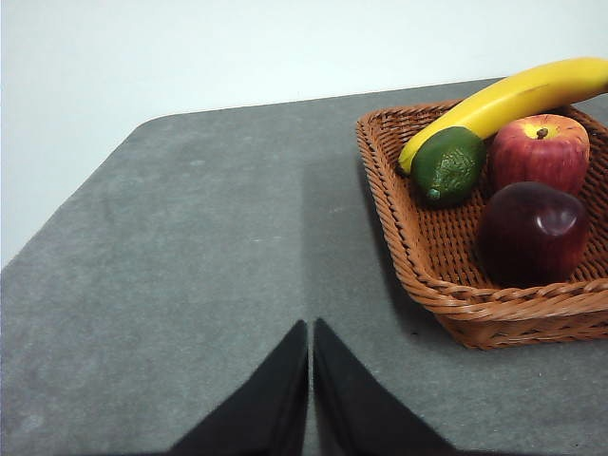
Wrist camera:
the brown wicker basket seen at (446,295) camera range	20.8 centimetres
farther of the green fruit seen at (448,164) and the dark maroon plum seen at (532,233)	The green fruit
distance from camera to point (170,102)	69.7 centimetres
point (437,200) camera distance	34.4 centimetres
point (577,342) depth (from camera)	25.2 centimetres
